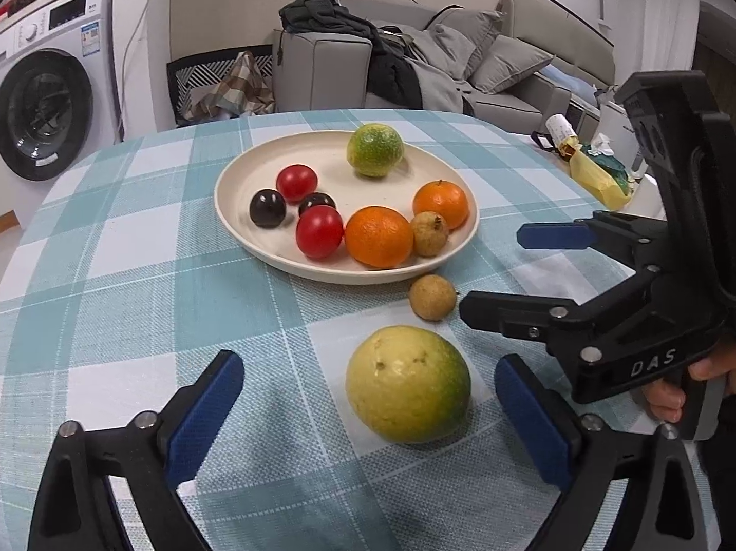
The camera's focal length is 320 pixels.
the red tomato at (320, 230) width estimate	2.8 cm.
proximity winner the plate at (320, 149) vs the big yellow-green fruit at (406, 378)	The big yellow-green fruit.
